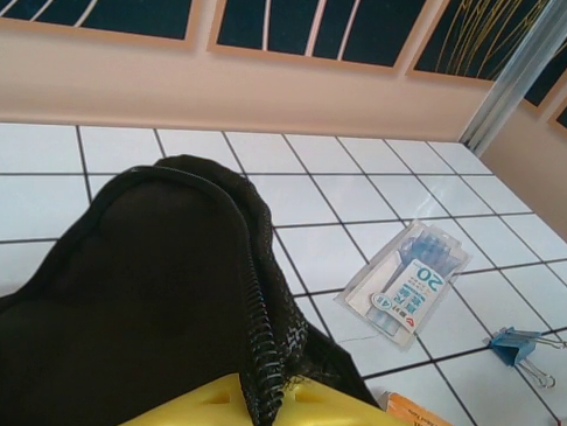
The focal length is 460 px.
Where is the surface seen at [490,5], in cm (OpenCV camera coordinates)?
(32.7, -32.9, 76.3)

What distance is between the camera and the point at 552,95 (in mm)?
847

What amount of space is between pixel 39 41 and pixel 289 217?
35.8 centimetres

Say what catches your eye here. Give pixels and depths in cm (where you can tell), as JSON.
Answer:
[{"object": "white tiled table", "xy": [32, 198], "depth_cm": 45.8}, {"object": "blue binder clip", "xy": [519, 347], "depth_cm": 49.2}, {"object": "clear pen packet", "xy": [407, 286]}, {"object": "student bag", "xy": [131, 298]}]

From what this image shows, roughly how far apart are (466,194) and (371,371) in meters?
0.429

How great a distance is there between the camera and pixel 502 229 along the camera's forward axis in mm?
716

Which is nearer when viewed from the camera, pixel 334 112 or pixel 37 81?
pixel 37 81

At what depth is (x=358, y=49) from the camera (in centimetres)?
71.5

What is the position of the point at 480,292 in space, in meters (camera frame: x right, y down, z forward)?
(0.241, 0.098, 0.581)

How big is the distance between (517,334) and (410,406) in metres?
0.202

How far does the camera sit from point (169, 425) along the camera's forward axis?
2.71 inches

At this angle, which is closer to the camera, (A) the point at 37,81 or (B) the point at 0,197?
(B) the point at 0,197

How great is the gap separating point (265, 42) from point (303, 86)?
4.15 inches

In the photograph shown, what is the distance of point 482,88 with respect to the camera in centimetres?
89.3

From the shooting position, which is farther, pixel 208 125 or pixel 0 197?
pixel 208 125

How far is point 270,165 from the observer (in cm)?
64.5

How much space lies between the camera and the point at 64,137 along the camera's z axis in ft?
1.798

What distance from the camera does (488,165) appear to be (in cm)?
95.1
